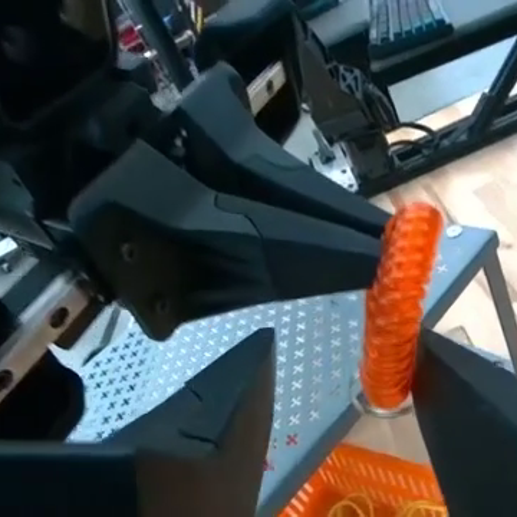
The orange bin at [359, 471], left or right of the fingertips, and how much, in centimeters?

3 cm to the right, approximately.

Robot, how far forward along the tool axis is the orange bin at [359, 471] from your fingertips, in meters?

It's 0.14 m.

